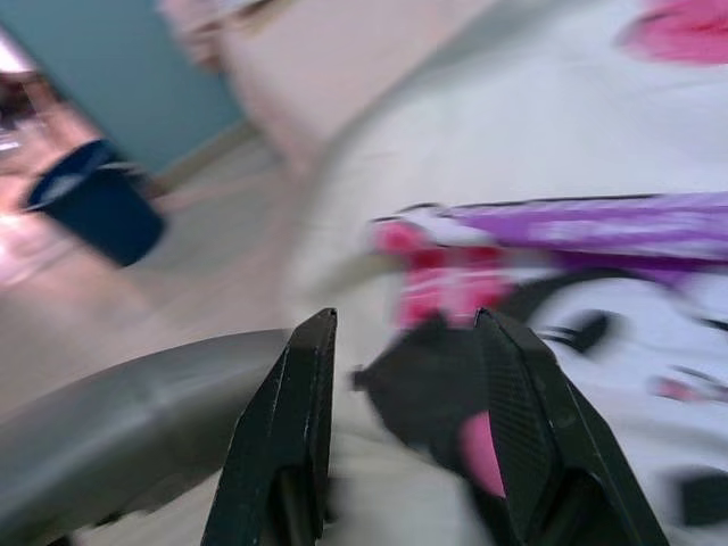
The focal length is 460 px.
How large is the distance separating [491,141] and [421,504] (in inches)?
6.94

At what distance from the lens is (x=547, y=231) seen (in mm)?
181

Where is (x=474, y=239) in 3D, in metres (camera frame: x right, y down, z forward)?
(0.048, -0.013, 0.202)

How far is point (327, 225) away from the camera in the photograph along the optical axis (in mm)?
301

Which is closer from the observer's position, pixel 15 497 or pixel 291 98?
pixel 15 497

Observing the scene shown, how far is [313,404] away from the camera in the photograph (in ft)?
0.248

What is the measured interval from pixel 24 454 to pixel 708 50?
41.8cm

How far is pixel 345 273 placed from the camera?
0.918 feet

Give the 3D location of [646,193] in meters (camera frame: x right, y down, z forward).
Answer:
(0.112, -0.030, 0.182)

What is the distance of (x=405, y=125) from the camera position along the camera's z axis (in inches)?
11.04

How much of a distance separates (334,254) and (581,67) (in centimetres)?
17.1

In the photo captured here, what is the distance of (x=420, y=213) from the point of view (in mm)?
233

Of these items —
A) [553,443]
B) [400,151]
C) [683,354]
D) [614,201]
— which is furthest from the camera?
[400,151]

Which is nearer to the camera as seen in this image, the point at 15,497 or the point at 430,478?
the point at 430,478

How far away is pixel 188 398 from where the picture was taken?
31.1 cm

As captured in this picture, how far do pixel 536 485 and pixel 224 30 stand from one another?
0.960m

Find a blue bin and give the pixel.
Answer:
(97,204)

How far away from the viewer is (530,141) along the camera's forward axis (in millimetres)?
229
